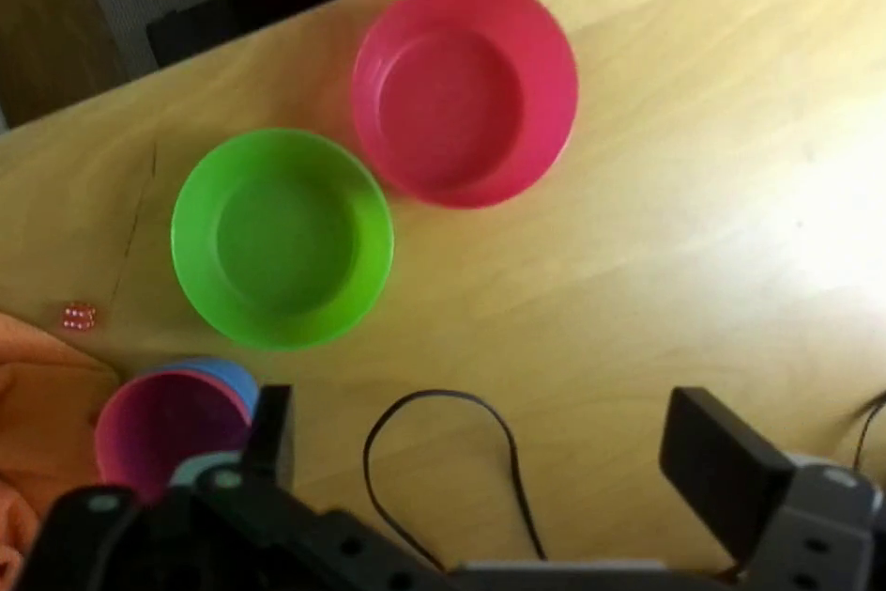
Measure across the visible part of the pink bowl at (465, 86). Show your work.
Real span ~ 11.9 cm
Edges: (352, 103), (576, 103)
Span in the image = 576 - 352 = 224 px
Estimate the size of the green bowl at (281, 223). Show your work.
Real span ~ 11.9 cm
Edges: (282, 129), (282, 349)
Span in the image = 349 - 129 = 220 px
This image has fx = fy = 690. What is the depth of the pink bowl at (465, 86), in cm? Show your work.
Depth = focal length * real span / span in the image = 690 * 11.9 / 224 = 36.7 cm
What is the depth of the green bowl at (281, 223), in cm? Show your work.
Depth = focal length * real span / span in the image = 690 * 11.9 / 220 = 37.3 cm
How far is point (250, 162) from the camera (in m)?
0.39
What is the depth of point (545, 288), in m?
0.42
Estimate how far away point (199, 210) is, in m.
0.39
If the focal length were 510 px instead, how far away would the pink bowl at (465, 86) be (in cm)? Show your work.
Depth = focal length * real span / span in the image = 510 * 11.9 / 224 = 27.1 cm
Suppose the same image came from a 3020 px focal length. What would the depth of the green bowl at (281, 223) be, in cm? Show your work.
Depth = focal length * real span / span in the image = 3020 * 11.9 / 220 = 163.4 cm
